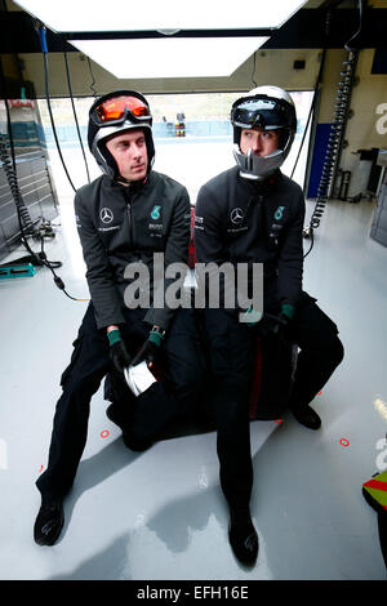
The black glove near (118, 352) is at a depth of 1127 mm.
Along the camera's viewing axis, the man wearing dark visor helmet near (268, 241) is 1302 mm out.
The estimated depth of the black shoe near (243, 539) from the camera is 1000 mm.
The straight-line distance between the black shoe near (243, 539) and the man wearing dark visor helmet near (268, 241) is 915 mm.
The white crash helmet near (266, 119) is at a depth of 1149 mm.
